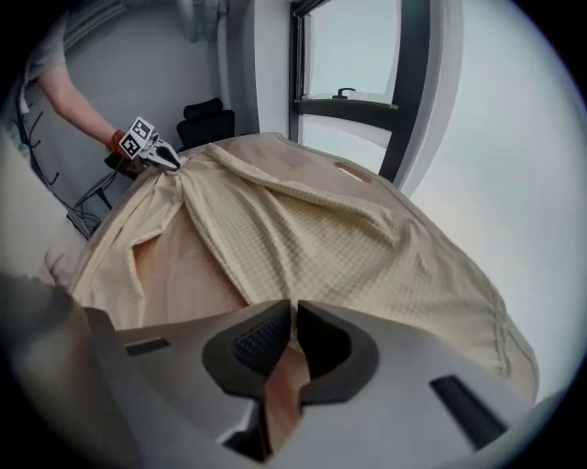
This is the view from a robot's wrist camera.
Range to the point at 190,175? Reply in plain English.

Looks like 258 millimeters.

Distance to the point at 333,117 exceeds distance to the point at 178,242 by how much? Reply in plain English.

by 474 millimeters

Does the point at 264,143 or the point at 315,235 sit farther from the camera? Reply in plain English.

My answer is the point at 264,143.

Okay, the point at 169,285 versus the point at 219,119: which one's closer to the camera? Reply in plain English.

Going with the point at 169,285.

Checking: how far is the point at 333,117 from the point at 169,285? Reply in plain English.

It's about 942 millimeters.

